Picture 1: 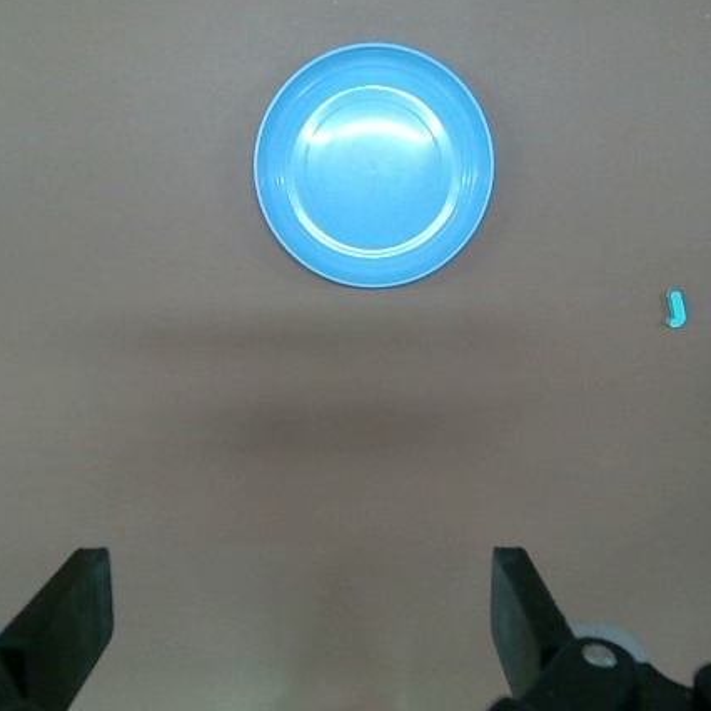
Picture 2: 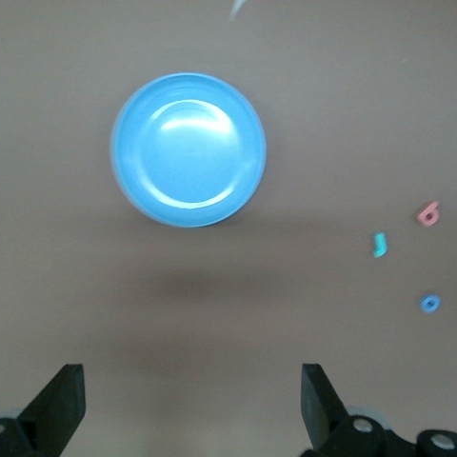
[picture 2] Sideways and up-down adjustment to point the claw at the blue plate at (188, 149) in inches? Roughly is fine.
1 inch left and 6 inches up should do it.
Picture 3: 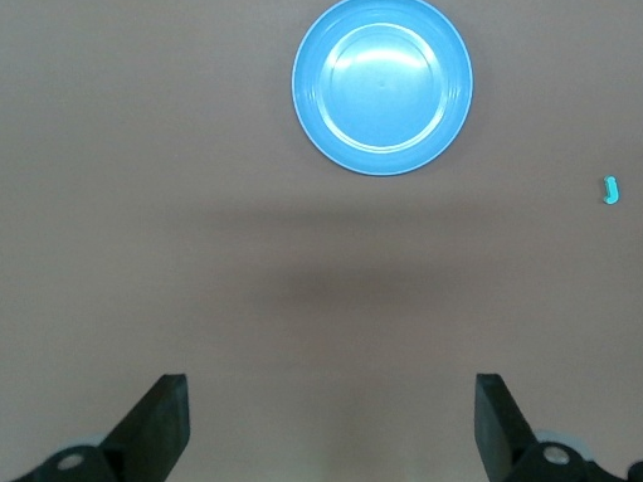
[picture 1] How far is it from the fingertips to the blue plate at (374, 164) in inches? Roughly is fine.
The blue plate at (374, 164) is 17 inches away.
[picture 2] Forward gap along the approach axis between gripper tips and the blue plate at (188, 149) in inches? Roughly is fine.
About 14 inches, forward only.
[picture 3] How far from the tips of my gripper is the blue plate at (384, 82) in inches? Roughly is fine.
Around 17 inches, I'd say.
